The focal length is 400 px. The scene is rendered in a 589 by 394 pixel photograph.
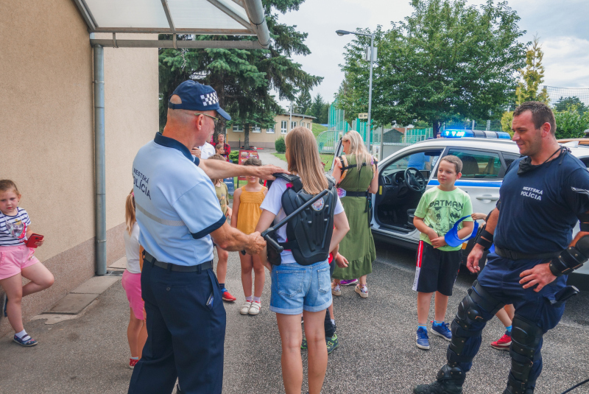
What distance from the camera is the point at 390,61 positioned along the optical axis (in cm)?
1823

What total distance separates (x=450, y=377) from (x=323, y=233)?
141cm

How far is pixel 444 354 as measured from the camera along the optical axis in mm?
3418

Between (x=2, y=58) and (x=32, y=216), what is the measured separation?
58.0 inches

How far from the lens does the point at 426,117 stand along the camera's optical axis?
711 inches

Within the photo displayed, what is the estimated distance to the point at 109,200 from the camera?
5.68m

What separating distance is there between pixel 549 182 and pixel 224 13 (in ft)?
12.8

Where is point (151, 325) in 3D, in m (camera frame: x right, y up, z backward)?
(-0.79, -0.71, -2.19)

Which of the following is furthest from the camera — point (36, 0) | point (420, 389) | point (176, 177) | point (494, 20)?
point (494, 20)

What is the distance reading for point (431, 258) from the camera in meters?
3.60

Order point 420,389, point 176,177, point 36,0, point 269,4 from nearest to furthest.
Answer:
point 176,177, point 420,389, point 36,0, point 269,4

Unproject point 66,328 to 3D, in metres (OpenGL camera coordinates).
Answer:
(-2.19, -1.26, -3.79)

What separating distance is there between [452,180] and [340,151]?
14.2 feet

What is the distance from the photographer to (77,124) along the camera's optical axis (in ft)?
15.5

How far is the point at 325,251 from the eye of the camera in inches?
96.7

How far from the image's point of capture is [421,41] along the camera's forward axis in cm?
1700

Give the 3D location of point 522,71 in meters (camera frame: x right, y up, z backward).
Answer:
(10.12, 5.56, -17.56)

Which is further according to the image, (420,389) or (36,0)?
(36,0)

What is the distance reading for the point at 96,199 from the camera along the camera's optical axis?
512cm

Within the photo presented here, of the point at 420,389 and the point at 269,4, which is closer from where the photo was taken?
the point at 420,389

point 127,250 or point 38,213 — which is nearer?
point 127,250

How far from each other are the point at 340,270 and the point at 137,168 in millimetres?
2900

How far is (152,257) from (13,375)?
191 centimetres
